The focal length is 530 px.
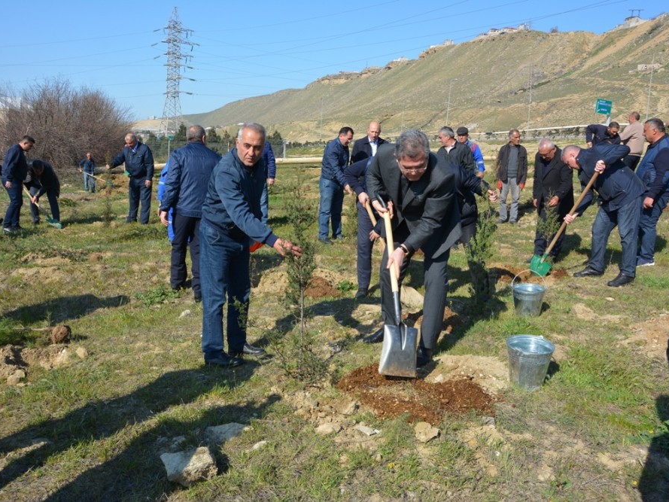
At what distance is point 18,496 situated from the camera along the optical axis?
2993mm

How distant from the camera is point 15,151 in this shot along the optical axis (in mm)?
10487

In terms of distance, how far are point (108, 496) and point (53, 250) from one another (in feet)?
22.1

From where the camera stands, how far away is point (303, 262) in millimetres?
4207

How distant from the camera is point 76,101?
30.9 metres

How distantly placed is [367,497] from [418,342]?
1914mm

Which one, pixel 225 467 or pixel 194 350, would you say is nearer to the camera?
pixel 225 467

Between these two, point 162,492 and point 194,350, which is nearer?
point 162,492

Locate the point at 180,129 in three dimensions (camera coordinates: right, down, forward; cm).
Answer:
(-1071, -841, 3634)

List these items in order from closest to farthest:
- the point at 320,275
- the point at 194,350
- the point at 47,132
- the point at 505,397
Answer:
the point at 505,397 < the point at 194,350 < the point at 320,275 < the point at 47,132

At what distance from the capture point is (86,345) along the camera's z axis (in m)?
5.27

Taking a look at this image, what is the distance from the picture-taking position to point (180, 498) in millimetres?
2992

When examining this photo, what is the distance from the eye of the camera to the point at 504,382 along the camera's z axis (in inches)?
168

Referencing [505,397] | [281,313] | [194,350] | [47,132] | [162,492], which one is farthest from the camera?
[47,132]

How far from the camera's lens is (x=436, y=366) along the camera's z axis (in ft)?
15.2

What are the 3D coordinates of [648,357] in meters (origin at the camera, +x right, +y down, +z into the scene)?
(2.81, 0.95, 4.76)

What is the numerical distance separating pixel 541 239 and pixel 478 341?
3.57m

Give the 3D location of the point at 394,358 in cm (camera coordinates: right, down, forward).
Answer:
(47, 84, 412)

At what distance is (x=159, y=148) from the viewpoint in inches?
1377

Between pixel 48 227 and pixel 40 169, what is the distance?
1281 mm

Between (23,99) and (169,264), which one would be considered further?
(23,99)

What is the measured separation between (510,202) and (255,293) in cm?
784

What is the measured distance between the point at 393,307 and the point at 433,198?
1083mm
